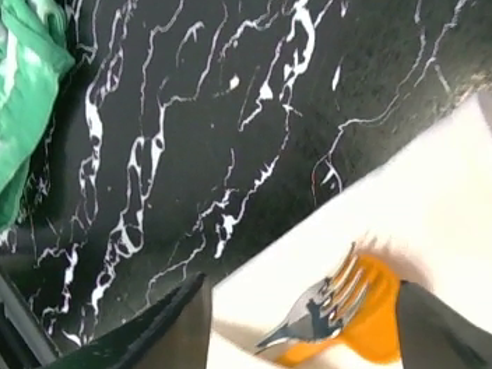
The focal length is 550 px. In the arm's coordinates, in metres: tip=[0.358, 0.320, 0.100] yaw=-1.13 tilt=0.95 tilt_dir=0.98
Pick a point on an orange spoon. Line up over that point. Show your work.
Orange spoon: at (372, 333)
Spot straight below the gripper: (387, 264)
Error right in the picture ≈ -0.007 m
Error up in the picture ≈ -0.027 m
Picture right, in the arm's axes = (cos(yaw), sin(yaw)) = (cos(-1.13), sin(-1.13)) = (0.427, -0.904)
Picture up, in the arm's axes = (-sin(yaw), cos(yaw)) = (0.904, 0.427)
Move = error right * picture right + error up * picture up = -0.007 * (0.427, -0.904) + (-0.027) * (0.904, 0.427) = (-0.027, -0.005) m
New position = tip + move = (0.358, 0.320) + (-0.027, -0.005) = (0.331, 0.315) m
Distance to move = sqrt((-0.027)^2 + (-0.005)^2) = 0.027 m
Lined up before the move (within 0.02 m)? 0.027 >= 0.02, so no
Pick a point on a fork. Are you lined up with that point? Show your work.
Fork: at (322, 312)
Spot straight below the gripper: (387, 264)
Error right in the picture ≈ -0.029 m
Error up in the picture ≈ -0.023 m
Picture right, in the arm's axes = (cos(yaw), sin(yaw)) = (cos(-1.13), sin(-1.13)) = (0.427, -0.904)
Picture up, in the arm's axes = (-sin(yaw), cos(yaw)) = (0.904, 0.427)
Move = error right * picture right + error up * picture up = -0.029 * (0.427, -0.904) + (-0.023) * (0.904, 0.427) = (-0.033, 0.016) m
New position = tip + move = (0.358, 0.320) + (-0.033, 0.016) = (0.325, 0.336) m
Distance to move = sqrt((-0.033)^2 + 0.016^2) = 0.037 m
Lined up (within 0.02 m)? 0.037 >= 0.02, so no
